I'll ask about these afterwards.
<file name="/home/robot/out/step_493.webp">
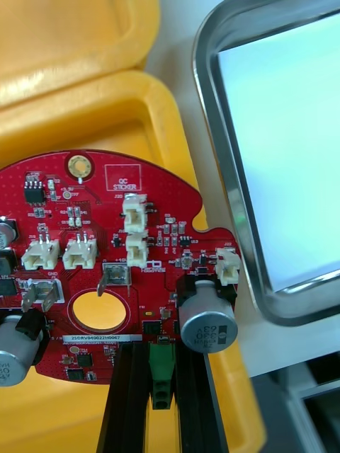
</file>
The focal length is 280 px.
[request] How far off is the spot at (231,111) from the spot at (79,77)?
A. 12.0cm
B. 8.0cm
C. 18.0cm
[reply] A. 12.0cm
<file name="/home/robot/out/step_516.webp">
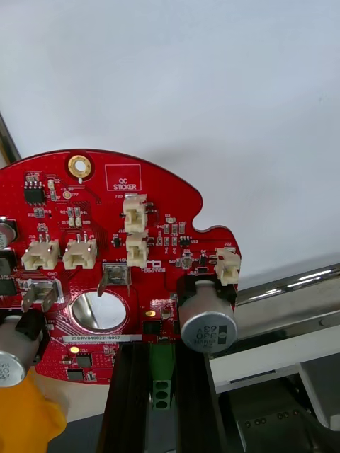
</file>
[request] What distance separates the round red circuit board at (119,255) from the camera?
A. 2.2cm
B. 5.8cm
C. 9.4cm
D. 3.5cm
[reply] C. 9.4cm
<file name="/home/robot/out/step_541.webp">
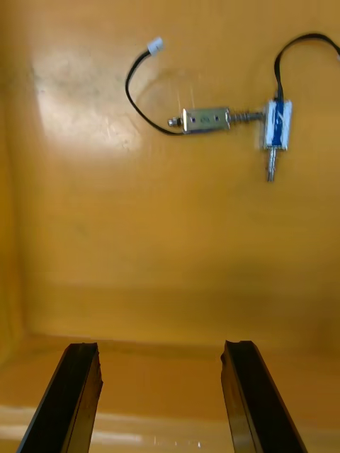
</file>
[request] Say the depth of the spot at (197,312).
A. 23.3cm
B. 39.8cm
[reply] A. 23.3cm
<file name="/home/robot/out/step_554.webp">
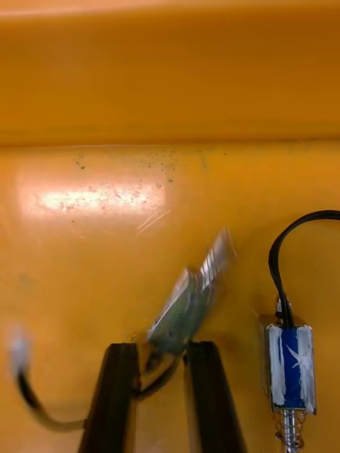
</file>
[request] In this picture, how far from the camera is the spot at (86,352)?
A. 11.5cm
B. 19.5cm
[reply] A. 11.5cm
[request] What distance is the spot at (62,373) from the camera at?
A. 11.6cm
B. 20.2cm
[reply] A. 11.6cm
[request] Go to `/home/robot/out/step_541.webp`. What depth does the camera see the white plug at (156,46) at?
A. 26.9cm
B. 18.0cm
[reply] B. 18.0cm
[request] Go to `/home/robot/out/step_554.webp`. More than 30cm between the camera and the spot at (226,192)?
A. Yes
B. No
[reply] B. No
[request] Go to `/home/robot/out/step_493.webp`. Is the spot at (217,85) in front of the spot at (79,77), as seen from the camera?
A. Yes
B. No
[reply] B. No
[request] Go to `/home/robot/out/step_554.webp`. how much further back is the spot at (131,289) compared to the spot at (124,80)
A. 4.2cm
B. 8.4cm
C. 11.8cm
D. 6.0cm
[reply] A. 4.2cm
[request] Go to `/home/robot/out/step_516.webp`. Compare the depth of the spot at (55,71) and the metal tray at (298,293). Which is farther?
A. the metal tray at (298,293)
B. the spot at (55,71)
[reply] A. the metal tray at (298,293)
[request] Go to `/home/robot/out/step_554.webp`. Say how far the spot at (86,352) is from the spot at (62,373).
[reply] 1.4cm
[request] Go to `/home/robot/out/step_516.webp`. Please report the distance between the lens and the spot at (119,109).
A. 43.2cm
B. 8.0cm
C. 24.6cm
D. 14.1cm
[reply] D. 14.1cm
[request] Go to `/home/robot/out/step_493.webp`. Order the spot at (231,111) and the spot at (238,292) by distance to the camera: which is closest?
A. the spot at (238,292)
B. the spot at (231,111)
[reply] B. the spot at (231,111)
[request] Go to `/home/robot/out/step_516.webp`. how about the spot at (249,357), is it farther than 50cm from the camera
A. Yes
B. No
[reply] B. No
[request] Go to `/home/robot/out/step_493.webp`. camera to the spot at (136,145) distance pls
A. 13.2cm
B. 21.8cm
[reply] B. 21.8cm
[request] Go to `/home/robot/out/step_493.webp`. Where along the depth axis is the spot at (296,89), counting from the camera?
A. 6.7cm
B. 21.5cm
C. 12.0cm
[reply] B. 21.5cm
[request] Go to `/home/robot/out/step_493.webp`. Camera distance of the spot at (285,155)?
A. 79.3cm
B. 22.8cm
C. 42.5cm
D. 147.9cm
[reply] B. 22.8cm
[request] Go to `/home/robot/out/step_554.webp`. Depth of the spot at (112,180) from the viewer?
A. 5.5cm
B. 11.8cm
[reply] B. 11.8cm
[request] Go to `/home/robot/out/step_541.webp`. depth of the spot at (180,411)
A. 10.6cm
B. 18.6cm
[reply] B. 18.6cm
